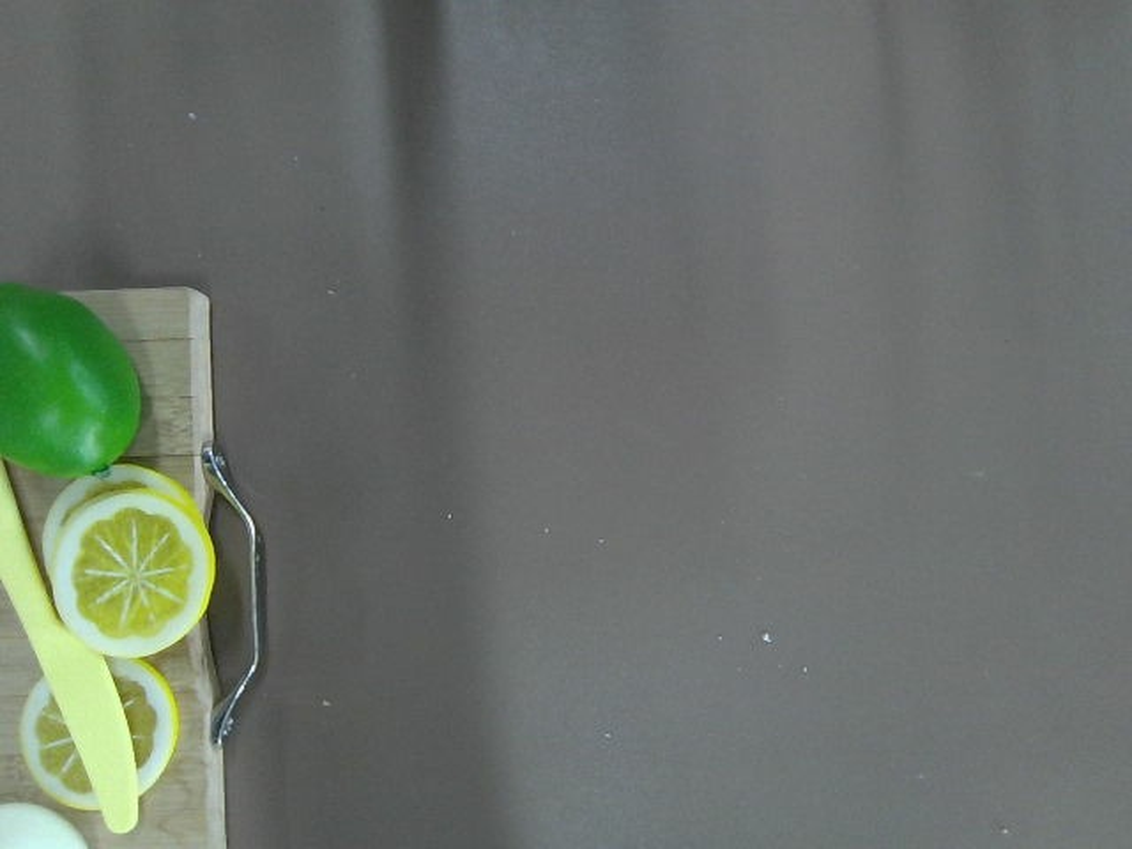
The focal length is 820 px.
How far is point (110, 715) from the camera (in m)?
0.30
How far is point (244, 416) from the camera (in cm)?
33.0
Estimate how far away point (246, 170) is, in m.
0.33
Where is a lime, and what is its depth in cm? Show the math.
Position in the image: (62, 379)
Edges: (71, 298), (71, 476)
Apparent size = 476 - 298 = 178 px
Physical size ~ 6.3 cm
Depth = focal length * physical size / apparent size = 820 * 6.3 / 178 = 29.0 cm
